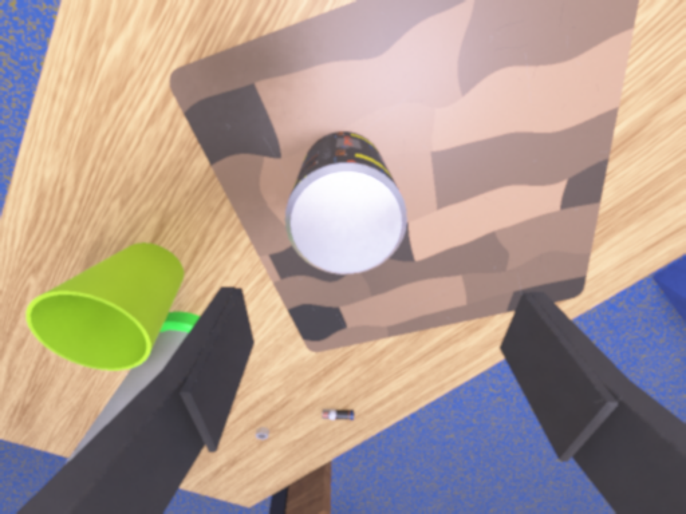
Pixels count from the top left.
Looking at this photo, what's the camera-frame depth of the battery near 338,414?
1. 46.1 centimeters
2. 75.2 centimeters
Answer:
1
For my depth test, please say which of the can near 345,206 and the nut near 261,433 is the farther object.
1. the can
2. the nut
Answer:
2
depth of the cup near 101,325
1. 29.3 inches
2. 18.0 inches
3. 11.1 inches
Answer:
3
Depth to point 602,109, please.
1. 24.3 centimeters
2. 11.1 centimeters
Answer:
1
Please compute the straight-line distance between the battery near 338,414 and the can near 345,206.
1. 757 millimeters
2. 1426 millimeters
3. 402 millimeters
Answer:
3
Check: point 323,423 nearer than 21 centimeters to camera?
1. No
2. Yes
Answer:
1
